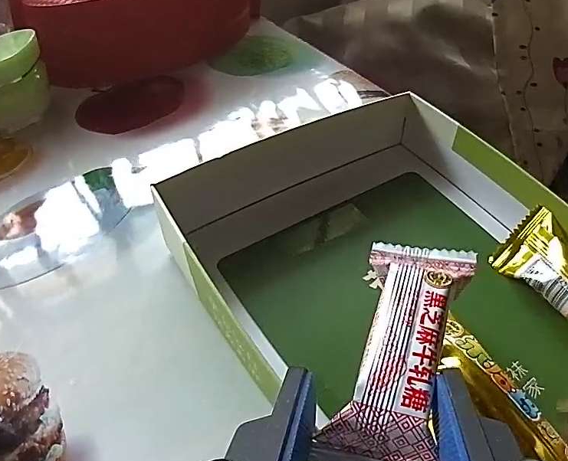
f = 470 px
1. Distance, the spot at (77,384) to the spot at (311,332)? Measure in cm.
It's about 9.9 centimeters.
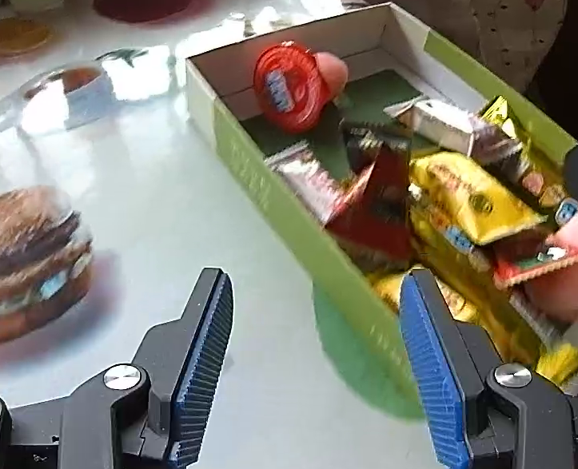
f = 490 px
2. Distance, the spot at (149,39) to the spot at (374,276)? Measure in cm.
It's about 23.2 centimeters.
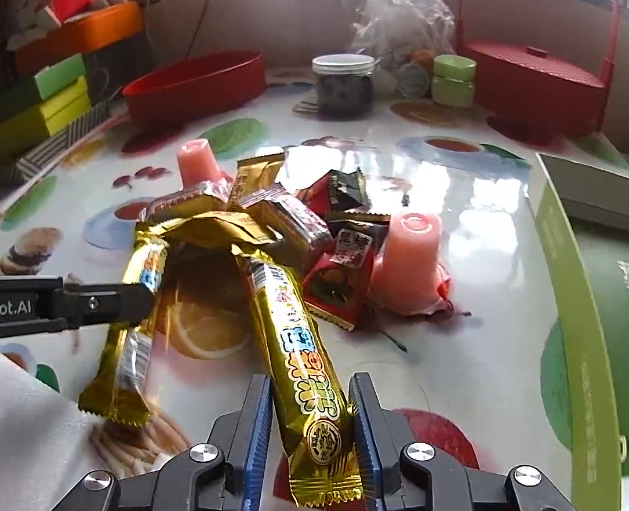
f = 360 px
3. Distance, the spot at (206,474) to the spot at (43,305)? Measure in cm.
It's about 8.2 centimeters.
